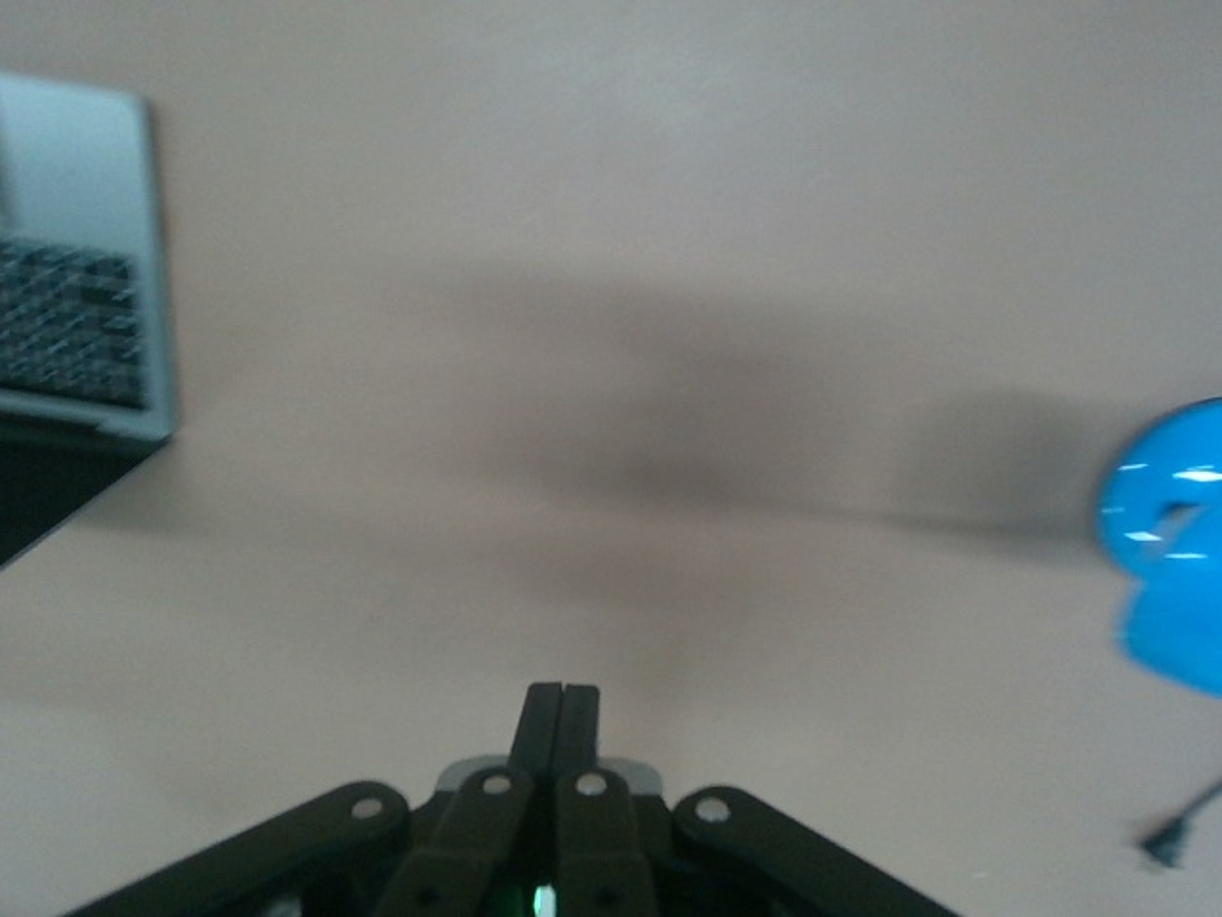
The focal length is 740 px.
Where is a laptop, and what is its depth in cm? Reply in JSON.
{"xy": [86, 367], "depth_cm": 48.0}
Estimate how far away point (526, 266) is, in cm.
45.4
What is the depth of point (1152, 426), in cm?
47.7
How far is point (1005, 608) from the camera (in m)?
0.534
